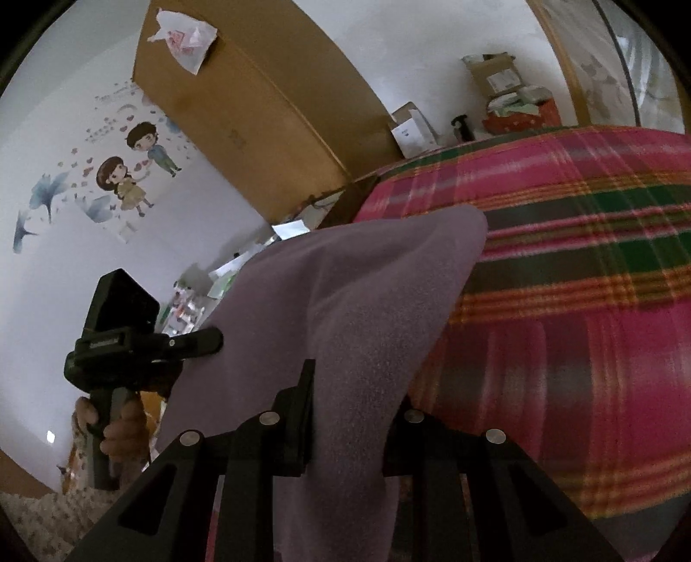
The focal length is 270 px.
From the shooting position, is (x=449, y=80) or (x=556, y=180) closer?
(x=556, y=180)

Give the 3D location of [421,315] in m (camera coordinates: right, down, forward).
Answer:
(0.030, 0.008, 0.101)

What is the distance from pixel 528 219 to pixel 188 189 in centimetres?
163.2

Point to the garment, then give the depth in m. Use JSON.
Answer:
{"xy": [346, 294], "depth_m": 0.132}

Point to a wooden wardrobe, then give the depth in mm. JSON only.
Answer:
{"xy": [259, 113], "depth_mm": 868}

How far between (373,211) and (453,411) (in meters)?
0.322

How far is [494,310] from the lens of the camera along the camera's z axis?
0.590 feet

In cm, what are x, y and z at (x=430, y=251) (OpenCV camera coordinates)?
(4.0, -2.1, 11.8)

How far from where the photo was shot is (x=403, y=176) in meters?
0.423

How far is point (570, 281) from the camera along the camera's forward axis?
147mm

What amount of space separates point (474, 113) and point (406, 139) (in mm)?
379

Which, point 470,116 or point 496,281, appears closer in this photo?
point 496,281

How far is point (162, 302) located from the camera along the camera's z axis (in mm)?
1240

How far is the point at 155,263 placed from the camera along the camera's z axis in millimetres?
1198

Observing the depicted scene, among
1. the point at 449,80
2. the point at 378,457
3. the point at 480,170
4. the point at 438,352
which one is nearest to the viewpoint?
the point at 378,457

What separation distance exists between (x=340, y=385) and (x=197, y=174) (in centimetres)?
168.0

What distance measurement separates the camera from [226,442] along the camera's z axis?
0.239 ft

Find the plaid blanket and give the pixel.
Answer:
(583, 303)

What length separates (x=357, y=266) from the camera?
144 millimetres

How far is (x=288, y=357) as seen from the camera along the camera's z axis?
0.476 feet
